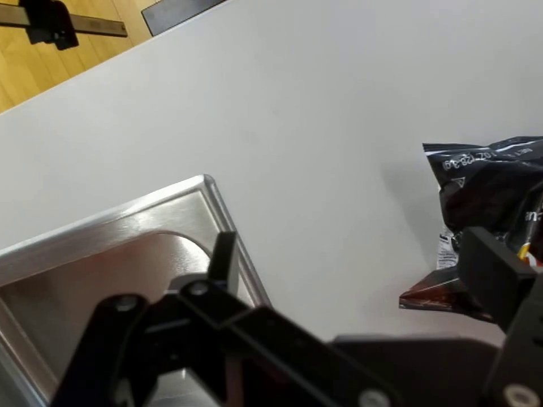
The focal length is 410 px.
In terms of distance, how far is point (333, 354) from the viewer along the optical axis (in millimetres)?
81

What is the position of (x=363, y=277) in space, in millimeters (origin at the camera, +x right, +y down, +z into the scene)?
(79, 64, 358)

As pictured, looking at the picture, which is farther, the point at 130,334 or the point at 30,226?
the point at 30,226

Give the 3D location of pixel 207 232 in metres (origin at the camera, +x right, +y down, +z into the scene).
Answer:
(-0.057, 0.025, 0.363)

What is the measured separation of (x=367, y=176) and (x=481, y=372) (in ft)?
0.815

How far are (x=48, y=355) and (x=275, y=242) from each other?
442mm

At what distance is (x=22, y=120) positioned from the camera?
0.358 meters

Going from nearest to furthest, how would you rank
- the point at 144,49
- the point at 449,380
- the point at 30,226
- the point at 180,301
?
the point at 449,380 < the point at 180,301 < the point at 144,49 < the point at 30,226

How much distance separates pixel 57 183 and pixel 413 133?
1.014 feet

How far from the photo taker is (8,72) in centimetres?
131.3

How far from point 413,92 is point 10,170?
1.165ft

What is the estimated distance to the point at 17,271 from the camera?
0.416 metres

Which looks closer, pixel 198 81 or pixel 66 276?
pixel 198 81

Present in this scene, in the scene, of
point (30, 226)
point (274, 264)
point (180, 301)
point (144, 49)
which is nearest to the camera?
point (180, 301)

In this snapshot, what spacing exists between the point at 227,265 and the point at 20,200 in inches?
13.40

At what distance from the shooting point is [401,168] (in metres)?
0.318

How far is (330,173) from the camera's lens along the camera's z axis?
32.9 cm

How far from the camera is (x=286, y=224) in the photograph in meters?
0.352

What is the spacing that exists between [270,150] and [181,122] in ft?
0.248

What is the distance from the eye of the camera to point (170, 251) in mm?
479

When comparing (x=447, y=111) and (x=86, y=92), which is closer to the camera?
(x=447, y=111)

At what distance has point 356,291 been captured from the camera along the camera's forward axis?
14.36 inches

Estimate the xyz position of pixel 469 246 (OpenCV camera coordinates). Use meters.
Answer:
(0.073, 0.016, 0.153)
